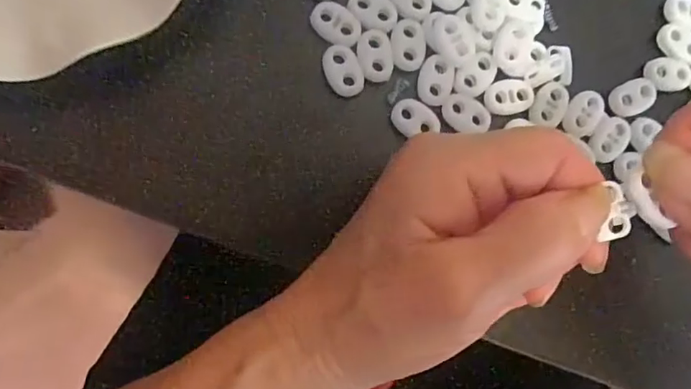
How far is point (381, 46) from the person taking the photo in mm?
232

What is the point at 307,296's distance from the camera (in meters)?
0.18

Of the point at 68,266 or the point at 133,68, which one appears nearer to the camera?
the point at 133,68

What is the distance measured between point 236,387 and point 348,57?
0.14 m

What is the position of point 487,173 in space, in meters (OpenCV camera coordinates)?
(0.042, -0.006, 0.158)

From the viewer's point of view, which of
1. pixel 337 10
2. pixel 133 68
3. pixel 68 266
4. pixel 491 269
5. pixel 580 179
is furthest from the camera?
pixel 68 266

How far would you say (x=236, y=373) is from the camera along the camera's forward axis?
0.558ft

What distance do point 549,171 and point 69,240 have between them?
0.92 m

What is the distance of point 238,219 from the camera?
232 millimetres

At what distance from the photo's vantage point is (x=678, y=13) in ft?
0.83

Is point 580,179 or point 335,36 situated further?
point 335,36

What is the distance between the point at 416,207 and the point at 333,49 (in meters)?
0.10

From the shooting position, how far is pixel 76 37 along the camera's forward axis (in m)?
0.20

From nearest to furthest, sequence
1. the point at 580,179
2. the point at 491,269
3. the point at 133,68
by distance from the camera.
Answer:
the point at 491,269 → the point at 580,179 → the point at 133,68

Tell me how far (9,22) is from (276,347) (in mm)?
160

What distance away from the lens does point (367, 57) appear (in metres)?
0.23

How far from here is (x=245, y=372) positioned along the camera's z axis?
0.17 meters

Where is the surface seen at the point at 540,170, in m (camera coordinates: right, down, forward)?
(0.059, -0.007, 0.163)

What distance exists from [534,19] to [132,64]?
17.4 centimetres

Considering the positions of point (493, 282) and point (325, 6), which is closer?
point (493, 282)

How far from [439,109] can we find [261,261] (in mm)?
103

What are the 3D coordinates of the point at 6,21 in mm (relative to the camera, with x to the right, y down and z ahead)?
(-130, -66, 205)

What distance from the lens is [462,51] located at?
0.23 m
